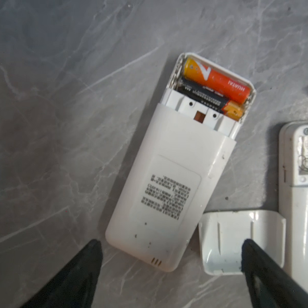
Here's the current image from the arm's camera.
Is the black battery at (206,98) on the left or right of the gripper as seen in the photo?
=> right
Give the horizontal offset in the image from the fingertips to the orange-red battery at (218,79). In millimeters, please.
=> right 29 millimetres
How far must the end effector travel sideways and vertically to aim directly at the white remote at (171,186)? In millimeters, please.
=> right 1 millimetre and up 21 millimetres
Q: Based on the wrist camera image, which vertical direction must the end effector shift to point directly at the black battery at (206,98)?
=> up
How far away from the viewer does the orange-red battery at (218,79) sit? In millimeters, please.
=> about 103 millimetres
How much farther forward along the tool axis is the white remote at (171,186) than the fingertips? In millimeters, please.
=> about 25 millimetres
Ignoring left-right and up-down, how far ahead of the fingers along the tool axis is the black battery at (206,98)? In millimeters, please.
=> about 45 millimetres
